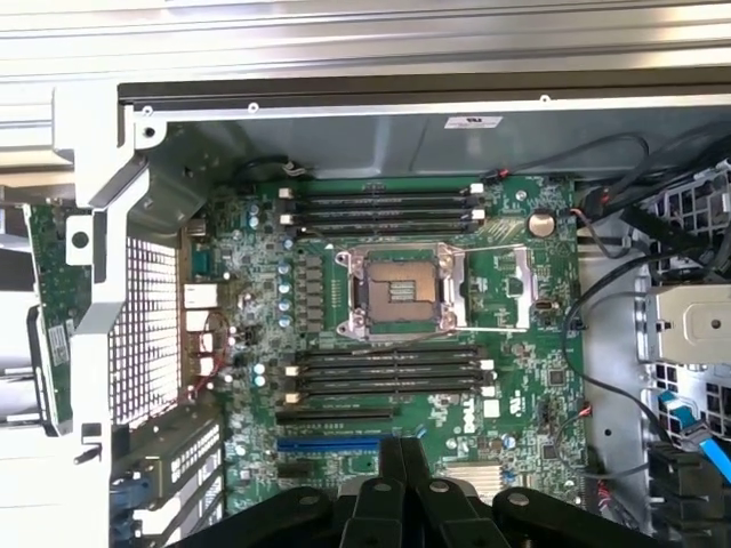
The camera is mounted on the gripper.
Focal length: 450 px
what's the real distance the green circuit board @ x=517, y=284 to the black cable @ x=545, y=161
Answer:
9.7cm
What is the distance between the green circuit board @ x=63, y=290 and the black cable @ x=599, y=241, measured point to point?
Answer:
38.7cm
